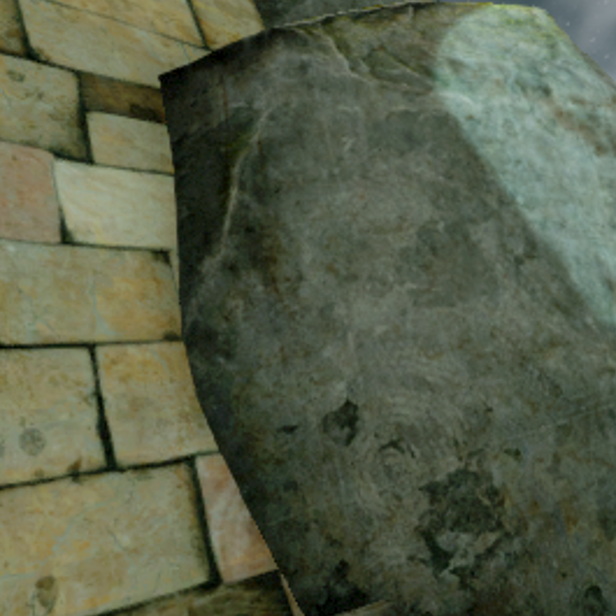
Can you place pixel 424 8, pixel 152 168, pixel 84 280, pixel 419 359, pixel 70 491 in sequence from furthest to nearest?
pixel 424 8 → pixel 152 168 → pixel 419 359 → pixel 84 280 → pixel 70 491

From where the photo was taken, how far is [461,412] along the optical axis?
89.0 inches

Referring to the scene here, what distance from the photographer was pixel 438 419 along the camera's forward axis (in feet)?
7.38

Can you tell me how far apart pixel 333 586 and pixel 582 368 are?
1.00 m

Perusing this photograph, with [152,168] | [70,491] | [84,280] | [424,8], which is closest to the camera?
[70,491]

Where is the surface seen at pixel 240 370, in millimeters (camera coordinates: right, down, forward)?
(-185, 168, 2208)

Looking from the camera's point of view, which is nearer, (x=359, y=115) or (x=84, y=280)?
(x=84, y=280)

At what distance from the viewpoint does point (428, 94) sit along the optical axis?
2.57 m

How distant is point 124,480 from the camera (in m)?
1.93

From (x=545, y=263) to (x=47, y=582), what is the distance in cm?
169

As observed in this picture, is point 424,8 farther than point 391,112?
Yes

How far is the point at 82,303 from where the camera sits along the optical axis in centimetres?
207

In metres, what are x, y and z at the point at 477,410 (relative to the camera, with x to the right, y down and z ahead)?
(0.52, 0.30, 2.27)

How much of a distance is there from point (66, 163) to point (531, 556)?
5.84 ft

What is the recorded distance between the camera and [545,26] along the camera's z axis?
9.68ft

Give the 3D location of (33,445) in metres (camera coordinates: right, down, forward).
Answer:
(-0.62, 0.30, 1.83)

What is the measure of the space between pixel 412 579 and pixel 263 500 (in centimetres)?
46

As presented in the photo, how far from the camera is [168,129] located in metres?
2.60

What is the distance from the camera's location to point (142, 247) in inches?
90.3

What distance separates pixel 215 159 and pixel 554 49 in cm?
146

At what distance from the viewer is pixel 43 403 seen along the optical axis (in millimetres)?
1884

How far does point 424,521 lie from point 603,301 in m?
0.94

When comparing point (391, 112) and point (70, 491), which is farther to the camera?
point (391, 112)
